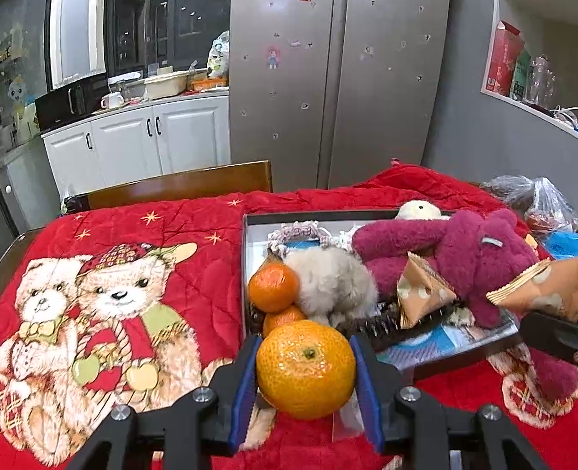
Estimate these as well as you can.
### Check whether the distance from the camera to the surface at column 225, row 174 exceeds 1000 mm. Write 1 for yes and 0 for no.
0

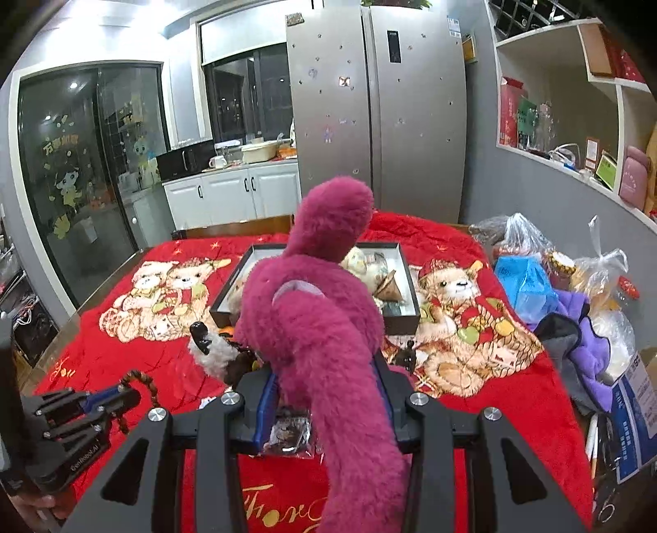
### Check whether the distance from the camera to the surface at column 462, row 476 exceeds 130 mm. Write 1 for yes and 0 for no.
1

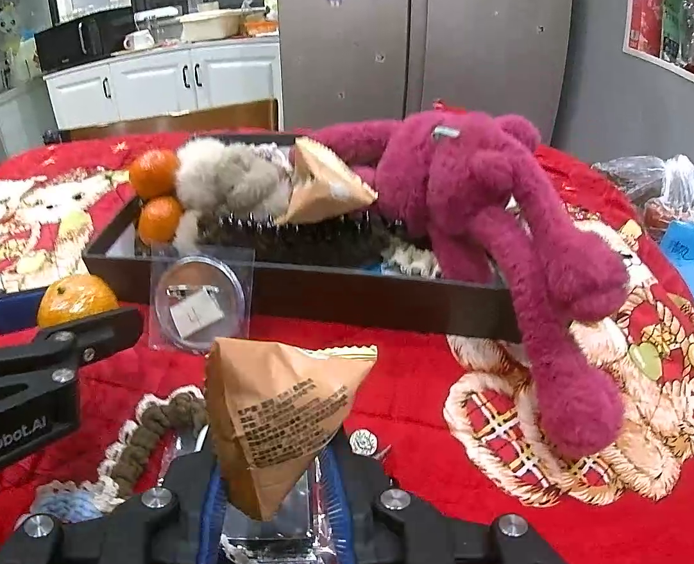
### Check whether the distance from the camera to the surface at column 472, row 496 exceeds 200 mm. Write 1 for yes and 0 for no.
0

